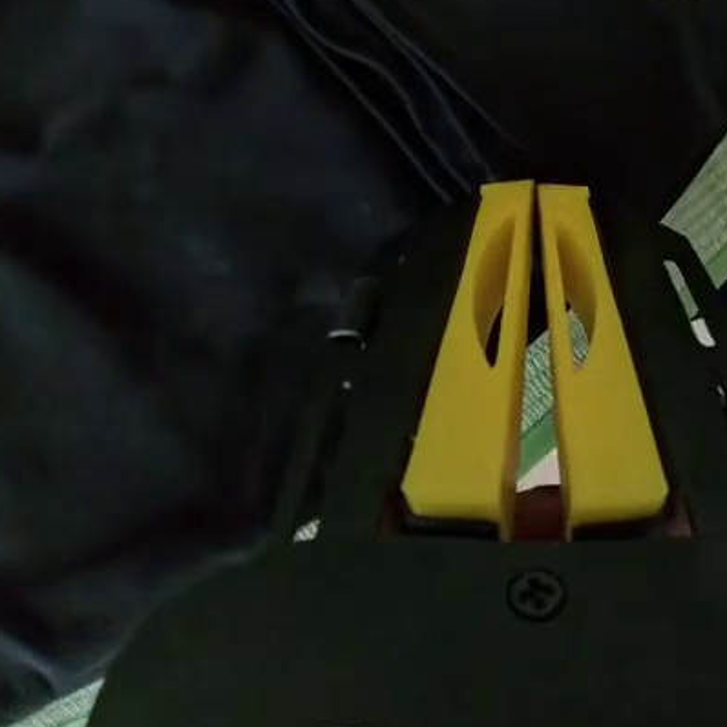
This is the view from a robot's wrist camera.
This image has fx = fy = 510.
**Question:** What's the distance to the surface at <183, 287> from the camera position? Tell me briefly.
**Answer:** The range from the camera to the surface at <183, 287> is 21.7 centimetres.

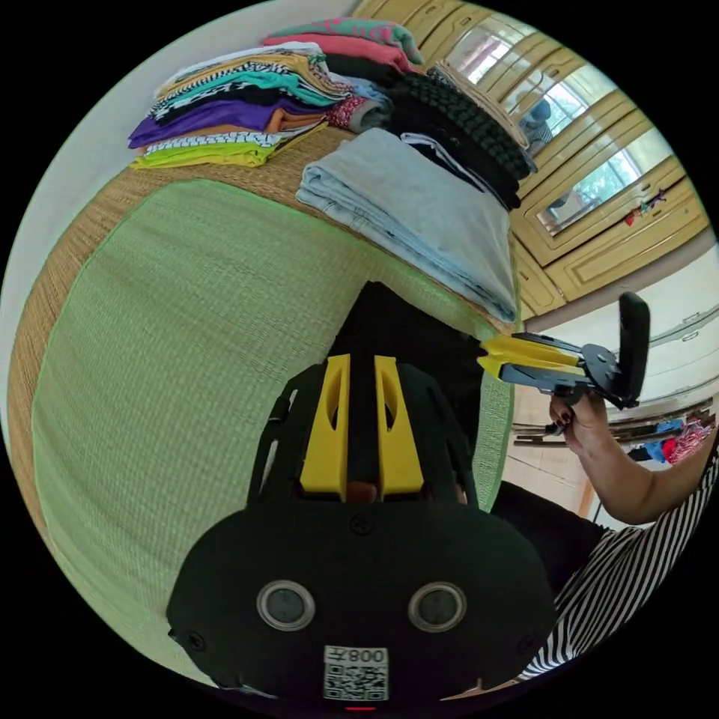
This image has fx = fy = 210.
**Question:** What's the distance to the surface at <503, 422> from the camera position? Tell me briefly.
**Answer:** The range from the camera to the surface at <503, 422> is 31.0 centimetres.

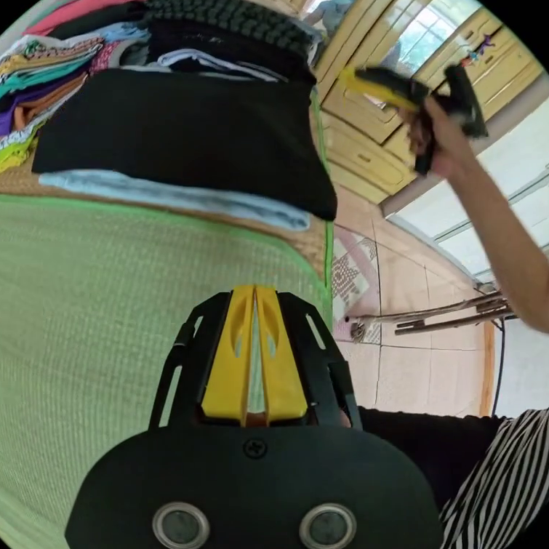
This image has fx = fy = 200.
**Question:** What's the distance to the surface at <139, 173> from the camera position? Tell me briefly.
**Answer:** The range from the camera to the surface at <139, 173> is 22.6 centimetres.

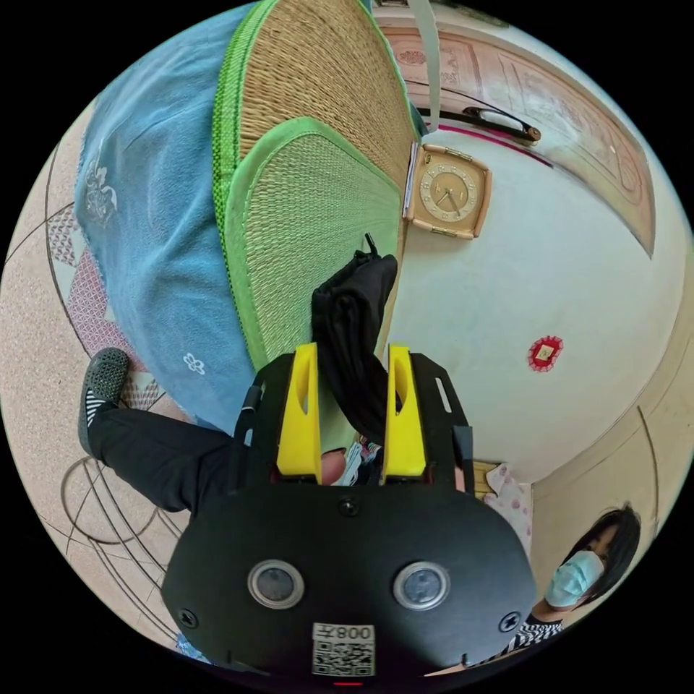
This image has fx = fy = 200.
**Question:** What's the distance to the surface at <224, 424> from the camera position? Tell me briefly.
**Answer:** The range from the camera to the surface at <224, 424> is 27.8 centimetres.

